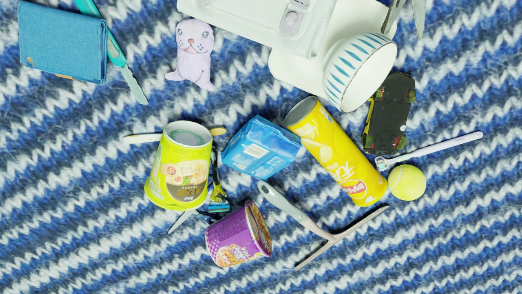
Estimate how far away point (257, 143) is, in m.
0.61
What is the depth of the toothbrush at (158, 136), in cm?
66.6
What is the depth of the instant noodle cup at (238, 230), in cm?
70.9
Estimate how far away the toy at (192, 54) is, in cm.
58.4
